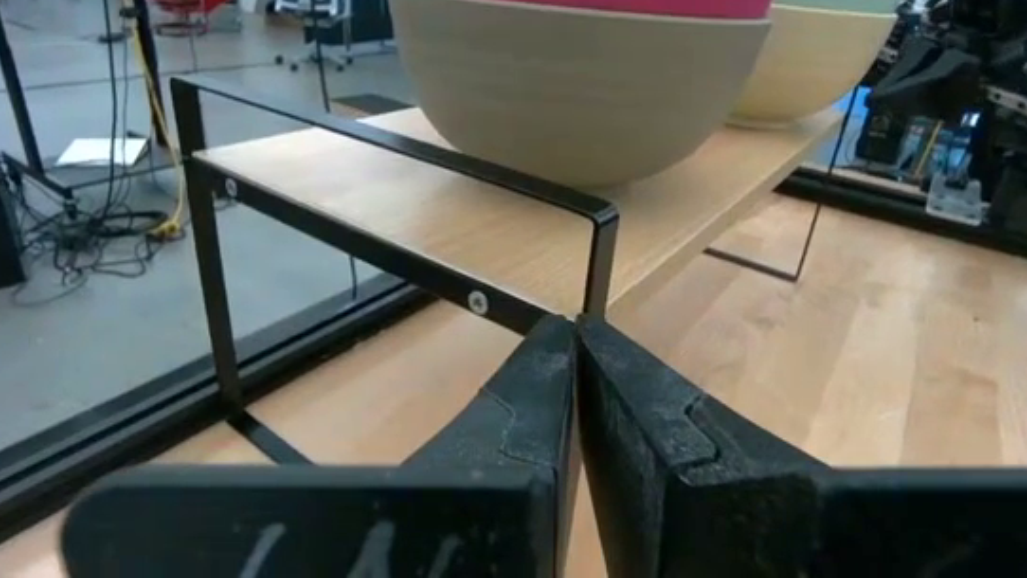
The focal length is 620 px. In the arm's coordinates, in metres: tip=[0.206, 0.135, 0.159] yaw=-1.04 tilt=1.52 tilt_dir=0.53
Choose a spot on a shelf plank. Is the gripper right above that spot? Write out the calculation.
Shelf plank: at (486, 230)
Spot straight below the gripper: below the image
Gap right in the image: about -0.021 m
Gap up in the image: about 0.111 m
Image right, in the arm's axes = (cos(yaw), sin(yaw)) = (cos(-1.04), sin(-1.04)) = (0.506, -0.862)
Image up, in the arm's axes = (-sin(yaw), cos(yaw)) = (0.862, 0.506)
Move = gap right * image right + gap up * image up = -0.021 * (0.506, -0.862) + 0.111 * (0.862, 0.506) = (0.085, 0.074) m
Goal = tip + move = (0.206, 0.135) + (0.085, 0.074) = (0.291, 0.209) m
Length of the move = sqrt(0.085^2 + 0.074^2) = 0.113 m
Lined up (within 0.02 m)? 0.113 >= 0.02, so no
